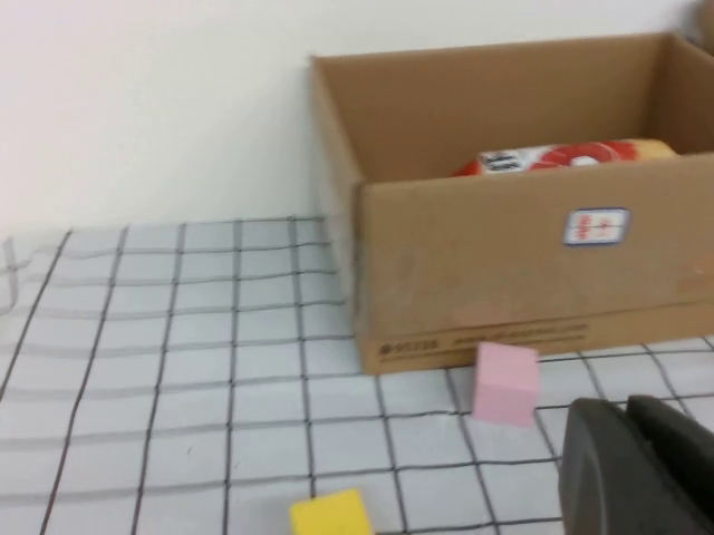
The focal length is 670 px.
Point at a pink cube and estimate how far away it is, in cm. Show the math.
Position in the image: (504, 382)
Opposite edges: (500, 422), (511, 345)
Span in the image = √((511 - 500)² + (422 - 345)²) = 78 px
Actual span ≈ 4.9 cm
Distance from the camera = focal length × actual span / span in the image = 670 × 4.9 / 78 = 42.1 cm
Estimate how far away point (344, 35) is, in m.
0.528
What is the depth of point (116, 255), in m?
0.565
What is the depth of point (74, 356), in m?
0.469
